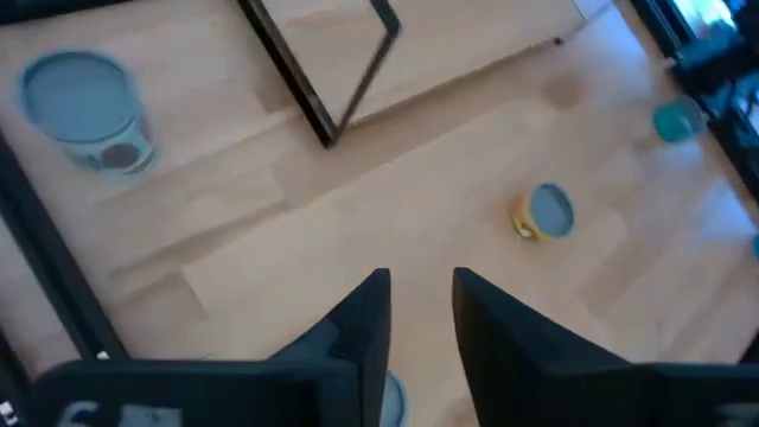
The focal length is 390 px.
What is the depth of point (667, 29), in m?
0.638
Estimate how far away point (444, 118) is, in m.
0.444
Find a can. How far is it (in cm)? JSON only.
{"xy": [80, 104], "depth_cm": 24.4}
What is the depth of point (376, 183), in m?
0.394
